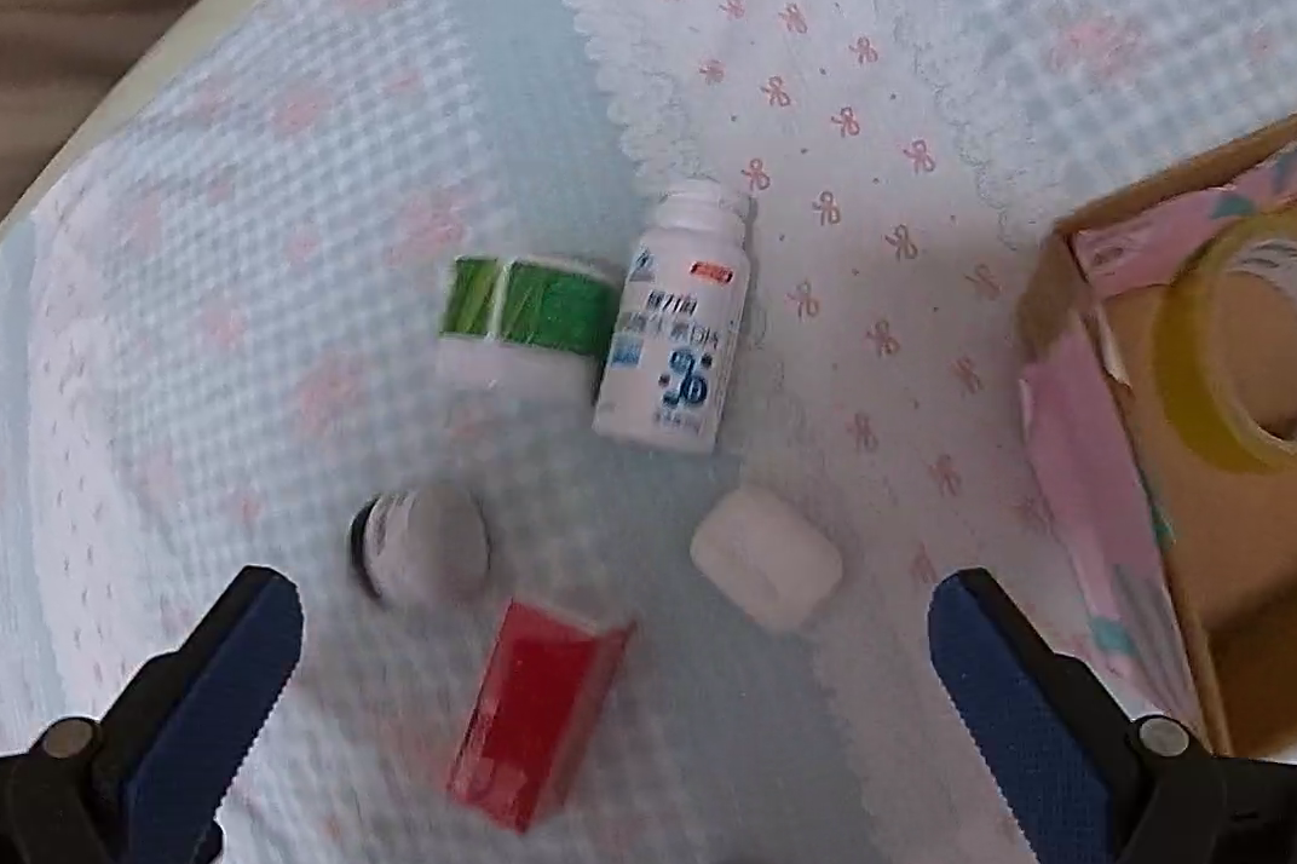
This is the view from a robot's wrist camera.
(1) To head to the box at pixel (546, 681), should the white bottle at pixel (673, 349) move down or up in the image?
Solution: down
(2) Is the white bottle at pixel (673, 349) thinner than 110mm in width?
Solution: yes
